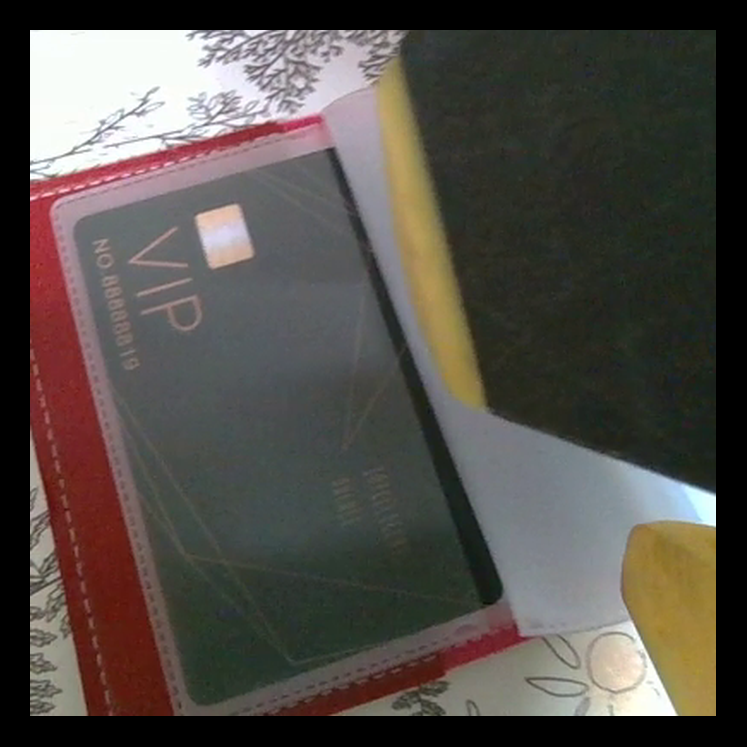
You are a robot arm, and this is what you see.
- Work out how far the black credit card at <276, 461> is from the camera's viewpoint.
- 11.5 centimetres
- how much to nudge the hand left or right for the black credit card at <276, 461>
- 1.1 centimetres left
